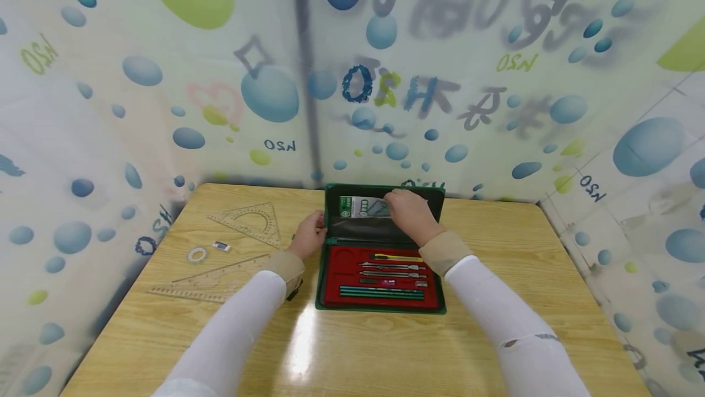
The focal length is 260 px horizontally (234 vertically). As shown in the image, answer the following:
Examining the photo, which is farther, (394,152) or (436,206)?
(394,152)

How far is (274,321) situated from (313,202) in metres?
0.334

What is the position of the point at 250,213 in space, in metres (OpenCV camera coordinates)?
(-0.281, 0.046, 0.682)

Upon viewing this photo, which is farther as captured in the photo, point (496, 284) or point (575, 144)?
point (575, 144)

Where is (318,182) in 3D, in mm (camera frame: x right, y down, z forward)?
(-114, -49, 748)

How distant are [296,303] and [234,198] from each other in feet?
1.211

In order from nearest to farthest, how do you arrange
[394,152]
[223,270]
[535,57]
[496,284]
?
[496,284], [535,57], [223,270], [394,152]

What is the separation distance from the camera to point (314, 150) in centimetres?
65.9

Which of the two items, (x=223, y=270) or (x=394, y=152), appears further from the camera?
(x=394, y=152)

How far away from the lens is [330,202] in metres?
0.590

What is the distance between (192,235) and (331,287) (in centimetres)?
36.7

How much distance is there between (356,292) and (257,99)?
0.496 metres

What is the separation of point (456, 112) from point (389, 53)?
202 mm

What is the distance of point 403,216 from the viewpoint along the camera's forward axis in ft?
1.593

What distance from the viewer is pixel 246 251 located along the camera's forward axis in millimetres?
605

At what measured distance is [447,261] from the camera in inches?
16.67

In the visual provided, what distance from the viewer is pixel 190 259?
0.578 metres

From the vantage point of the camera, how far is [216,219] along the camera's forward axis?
66.6 centimetres

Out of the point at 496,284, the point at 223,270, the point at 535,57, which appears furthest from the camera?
the point at 223,270

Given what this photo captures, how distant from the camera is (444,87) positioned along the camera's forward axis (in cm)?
53.5

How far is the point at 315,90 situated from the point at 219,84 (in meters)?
0.197

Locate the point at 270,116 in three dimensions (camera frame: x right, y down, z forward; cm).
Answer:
(-19.6, -20.3, 58.9)

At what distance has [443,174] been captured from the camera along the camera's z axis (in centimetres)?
72.2
